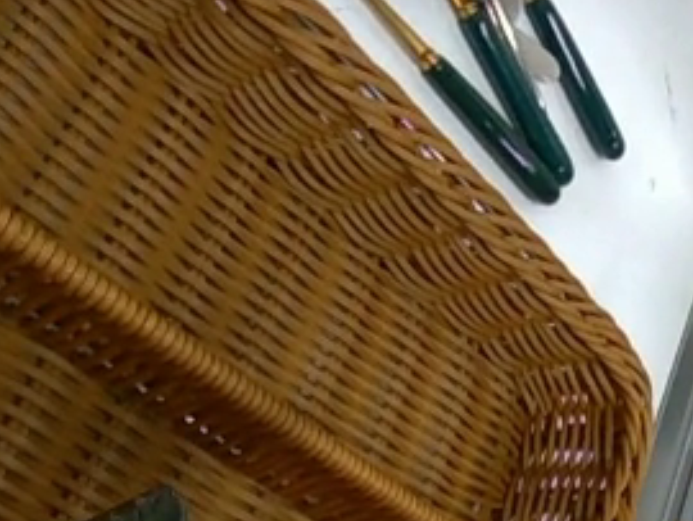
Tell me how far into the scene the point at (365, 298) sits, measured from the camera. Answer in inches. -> Close to 14.1 inches.
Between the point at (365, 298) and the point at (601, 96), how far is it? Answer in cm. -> About 18.4 centimetres.
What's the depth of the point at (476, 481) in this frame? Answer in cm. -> I'd say 37.7 centimetres.
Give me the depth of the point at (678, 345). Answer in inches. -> Estimated at 19.7 inches.
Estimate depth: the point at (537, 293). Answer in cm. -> 34.7 centimetres, roughly.
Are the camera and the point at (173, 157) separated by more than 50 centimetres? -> no
